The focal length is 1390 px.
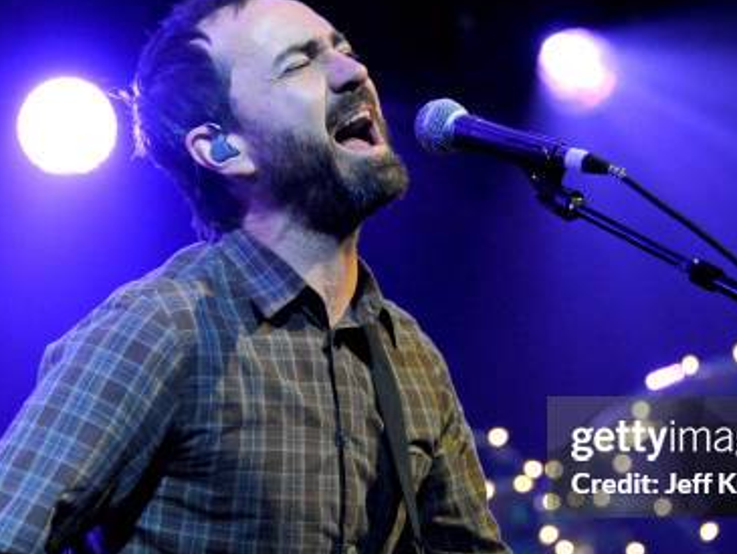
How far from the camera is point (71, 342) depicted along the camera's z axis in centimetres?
254

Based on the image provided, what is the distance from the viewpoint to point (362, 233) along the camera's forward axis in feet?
16.9

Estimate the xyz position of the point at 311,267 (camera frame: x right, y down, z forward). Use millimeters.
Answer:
(-117, -19, 2913)

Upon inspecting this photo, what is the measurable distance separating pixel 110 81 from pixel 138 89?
1768 mm

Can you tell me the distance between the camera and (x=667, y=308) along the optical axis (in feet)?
17.6

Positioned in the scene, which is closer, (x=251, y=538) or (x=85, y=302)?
(x=251, y=538)

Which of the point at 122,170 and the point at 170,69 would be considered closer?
the point at 170,69

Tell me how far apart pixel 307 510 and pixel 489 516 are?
1.97 feet

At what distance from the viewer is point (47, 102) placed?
4806mm

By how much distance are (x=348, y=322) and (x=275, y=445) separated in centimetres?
38

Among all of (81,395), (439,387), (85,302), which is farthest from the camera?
(85,302)

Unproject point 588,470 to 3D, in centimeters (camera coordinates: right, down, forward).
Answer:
(80, 70, 503)

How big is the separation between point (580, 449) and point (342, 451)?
2.51 m

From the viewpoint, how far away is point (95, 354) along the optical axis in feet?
8.18

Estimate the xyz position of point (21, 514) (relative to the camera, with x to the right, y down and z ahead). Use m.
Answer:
(-0.57, 0.39, 2.31)

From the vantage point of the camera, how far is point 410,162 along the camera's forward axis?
521cm

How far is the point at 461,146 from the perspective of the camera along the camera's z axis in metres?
2.60

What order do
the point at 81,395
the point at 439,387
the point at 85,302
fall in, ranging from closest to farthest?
the point at 81,395 → the point at 439,387 → the point at 85,302

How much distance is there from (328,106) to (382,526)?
2.89ft

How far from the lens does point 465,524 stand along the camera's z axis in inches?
118

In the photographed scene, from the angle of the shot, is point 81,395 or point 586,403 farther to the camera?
point 586,403

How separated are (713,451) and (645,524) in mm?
479

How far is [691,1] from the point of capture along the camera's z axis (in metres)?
5.55
